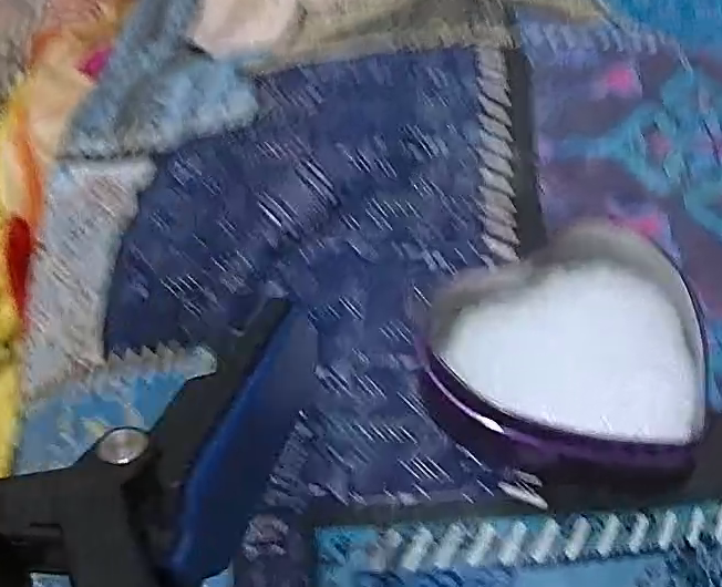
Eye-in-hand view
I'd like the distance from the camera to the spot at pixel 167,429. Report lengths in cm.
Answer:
Approx. 8.9 centimeters.
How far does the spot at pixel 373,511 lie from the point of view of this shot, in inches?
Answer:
Approx. 8.8 inches.
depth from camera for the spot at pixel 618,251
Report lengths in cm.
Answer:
Approx. 24.9 centimeters.
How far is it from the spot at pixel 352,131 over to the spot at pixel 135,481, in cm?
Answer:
Approx. 26.0 centimeters.
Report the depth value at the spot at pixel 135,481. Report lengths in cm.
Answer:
Approx. 8.2 centimeters.
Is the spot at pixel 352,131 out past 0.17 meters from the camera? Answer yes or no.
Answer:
Yes.
